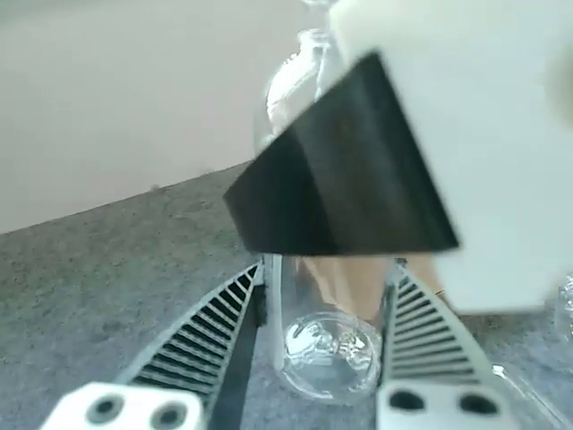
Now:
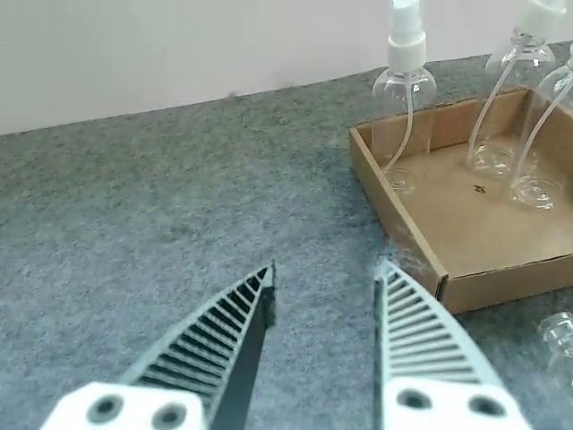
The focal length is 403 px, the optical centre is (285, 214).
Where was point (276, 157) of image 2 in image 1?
[201, 240]
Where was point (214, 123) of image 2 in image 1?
[140, 216]
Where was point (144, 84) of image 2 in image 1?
[67, 189]
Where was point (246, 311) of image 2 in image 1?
on the gripper
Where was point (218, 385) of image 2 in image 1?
on the gripper
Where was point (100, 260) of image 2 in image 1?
[33, 371]
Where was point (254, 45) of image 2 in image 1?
[170, 141]
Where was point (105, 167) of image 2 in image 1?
[32, 276]
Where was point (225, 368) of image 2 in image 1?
on the gripper
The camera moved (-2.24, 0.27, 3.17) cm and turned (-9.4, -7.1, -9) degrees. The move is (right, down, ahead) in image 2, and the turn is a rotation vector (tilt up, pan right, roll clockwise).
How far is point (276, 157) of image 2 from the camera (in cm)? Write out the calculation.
Same point in image 1: (201, 240)
Lens distortion: small
With the camera's turn undone = (201, 240) rotated by (9.4, 7.1, 9) degrees = (254, 165)
Disparity in x = 254 - 276 = -22 px
Pixels from centre = 254 - 285 = -31 px
Depth = (focal length * move right - pixels from centre * move ahead) / disparity = (403 * (-2.24) - (-31) * 3.17) / (-22) = (-902.72 - (-98.27)) / (-22) = -804.45 / (-22) = 36.6 cm
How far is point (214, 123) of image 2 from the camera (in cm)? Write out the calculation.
Same point in image 1: (140, 216)
Lens distortion: small
With the camera's turn undone = (140, 216) rotated by (9.4, 7.1, 9) degrees = (199, 132)
Disparity in x = 199 - 214 = -15 px
Pixels from centre = 199 - 285 = -86 px
Depth = (focal length * move right - pixels from centre * move ahead) / disparity = (403 * (-2.24) - (-86) * 3.17) / (-15) = (-902.72 - (-272.62)) / (-15) = -630.1 / (-15) = 42.0 cm
